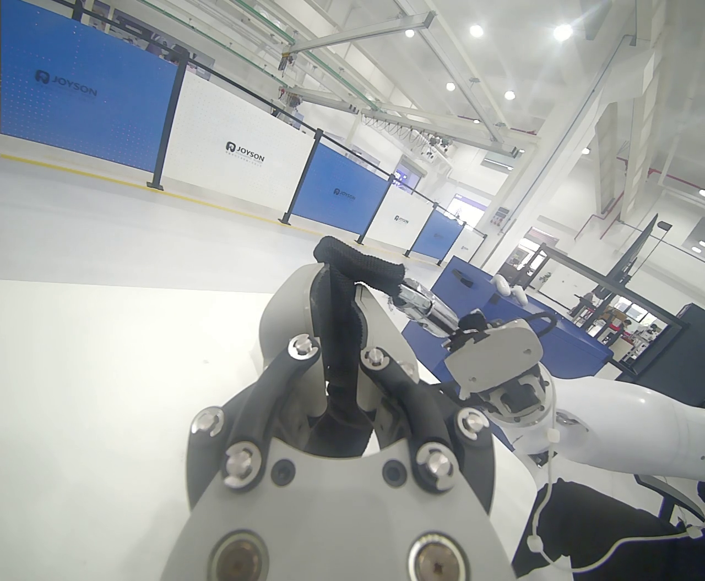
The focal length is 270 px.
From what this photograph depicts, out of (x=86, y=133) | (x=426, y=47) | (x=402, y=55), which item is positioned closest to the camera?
(x=86, y=133)

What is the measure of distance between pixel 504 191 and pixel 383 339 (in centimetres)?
557.6

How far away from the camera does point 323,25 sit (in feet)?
15.862

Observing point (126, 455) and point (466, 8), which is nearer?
point (126, 455)

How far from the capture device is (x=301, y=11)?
4597 millimetres

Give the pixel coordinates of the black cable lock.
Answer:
(359, 270)

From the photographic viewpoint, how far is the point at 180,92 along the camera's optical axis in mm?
2324

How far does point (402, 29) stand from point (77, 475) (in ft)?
16.262

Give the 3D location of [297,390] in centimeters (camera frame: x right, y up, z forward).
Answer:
(-1.5, -3.3, 8.7)

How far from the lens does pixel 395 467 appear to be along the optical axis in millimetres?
64

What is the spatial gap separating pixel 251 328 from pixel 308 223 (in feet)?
11.901

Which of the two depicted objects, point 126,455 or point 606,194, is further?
point 606,194

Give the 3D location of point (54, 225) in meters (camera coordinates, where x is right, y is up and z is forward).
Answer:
(-1.725, 0.394, 1.460)

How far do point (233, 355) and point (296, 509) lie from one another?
39.1 cm

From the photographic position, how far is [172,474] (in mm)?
243

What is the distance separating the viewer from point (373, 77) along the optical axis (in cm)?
590.3

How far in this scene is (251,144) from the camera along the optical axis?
9.568 feet

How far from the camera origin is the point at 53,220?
4.883 feet
